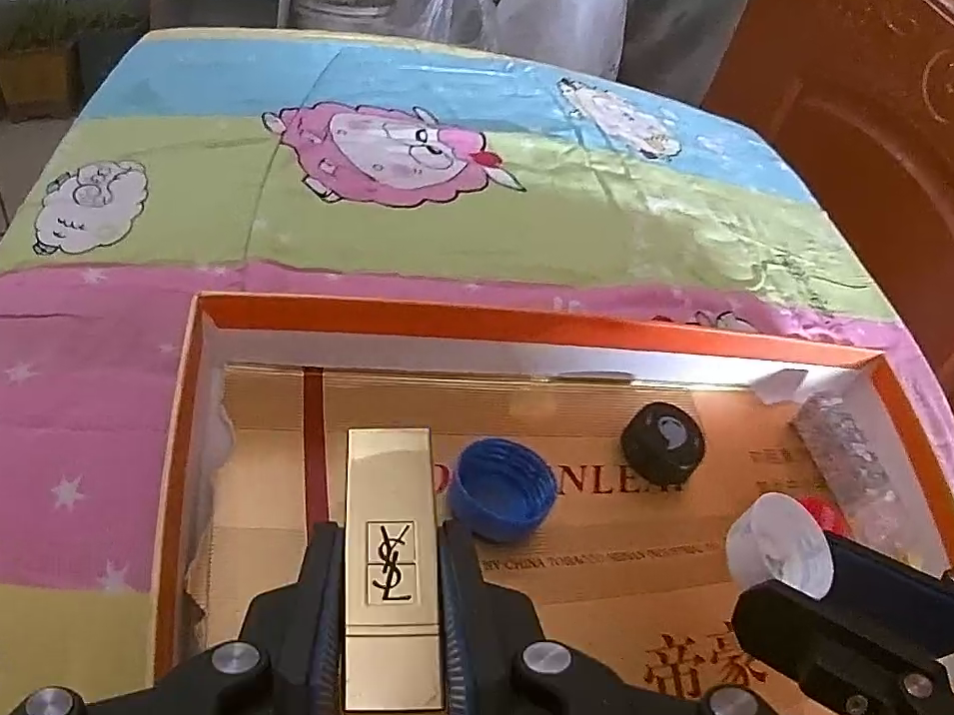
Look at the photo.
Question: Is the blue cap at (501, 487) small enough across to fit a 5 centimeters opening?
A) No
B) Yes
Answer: B)

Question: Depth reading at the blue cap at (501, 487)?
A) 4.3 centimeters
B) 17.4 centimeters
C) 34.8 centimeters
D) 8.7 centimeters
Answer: B)

